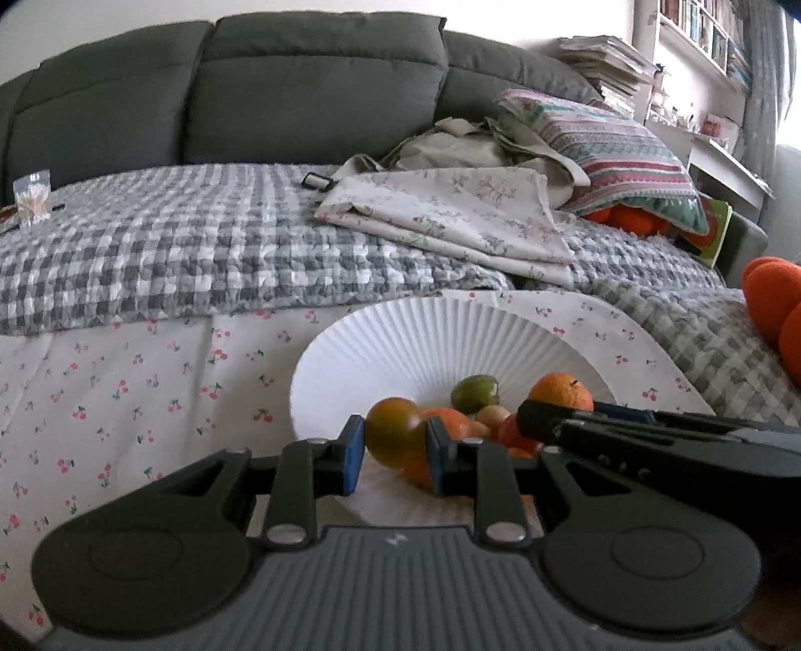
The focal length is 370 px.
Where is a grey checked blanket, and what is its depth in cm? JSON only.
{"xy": [165, 243], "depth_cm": 32.0}
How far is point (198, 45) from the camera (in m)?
0.613
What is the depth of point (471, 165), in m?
0.566
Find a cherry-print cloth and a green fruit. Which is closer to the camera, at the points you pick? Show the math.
Cherry-print cloth: at (104, 410), depth ~ 21.4 cm
Green fruit: at (476, 392), depth ~ 24.6 cm
Comparison: 21.4 < 24.6
Closer: cherry-print cloth
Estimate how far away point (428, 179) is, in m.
0.528
